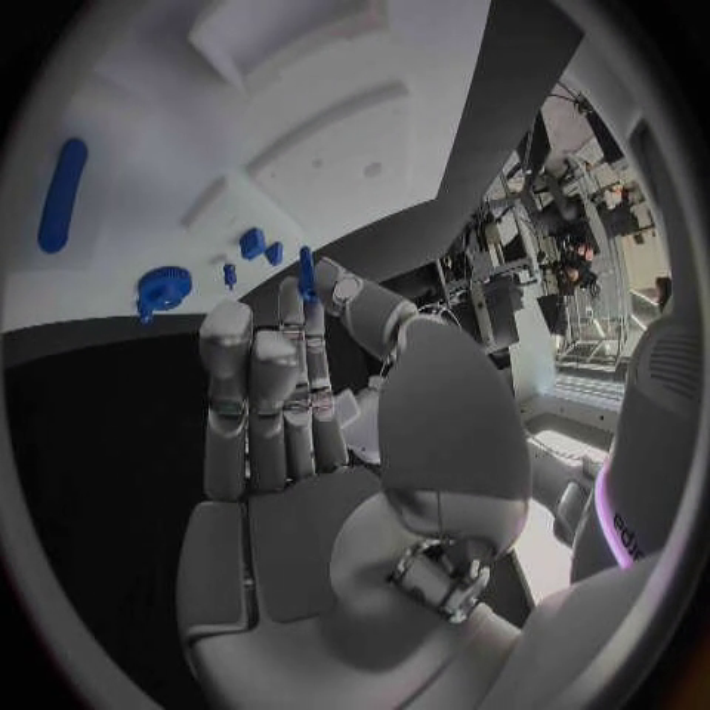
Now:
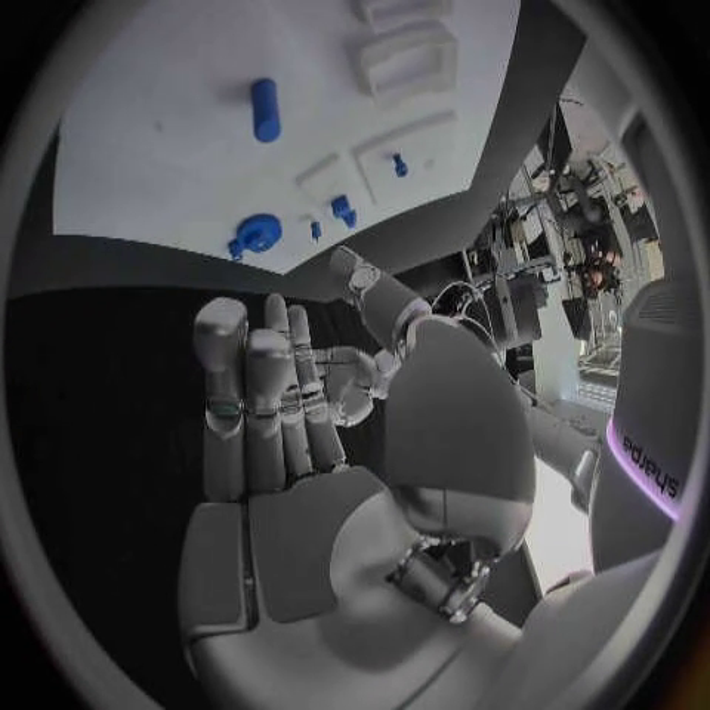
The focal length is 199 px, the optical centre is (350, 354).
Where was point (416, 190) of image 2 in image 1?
[361, 204]
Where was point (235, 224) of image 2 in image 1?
[135, 282]
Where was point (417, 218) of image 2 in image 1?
[372, 235]
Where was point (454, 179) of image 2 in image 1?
[418, 188]
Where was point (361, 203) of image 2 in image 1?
[284, 232]
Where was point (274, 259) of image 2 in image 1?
[203, 302]
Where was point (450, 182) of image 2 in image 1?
[412, 191]
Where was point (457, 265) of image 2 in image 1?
[430, 274]
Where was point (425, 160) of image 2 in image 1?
[365, 165]
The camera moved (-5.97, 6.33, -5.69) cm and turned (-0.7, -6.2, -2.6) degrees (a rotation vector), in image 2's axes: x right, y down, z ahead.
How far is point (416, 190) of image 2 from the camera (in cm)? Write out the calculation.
Same point in image 1: (361, 204)
Lens distortion: too large to triangulate
Depth: about 25.4 cm
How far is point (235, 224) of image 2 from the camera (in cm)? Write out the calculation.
Same point in image 1: (135, 282)
Lens distortion: too large to triangulate
Depth: about 21.0 cm
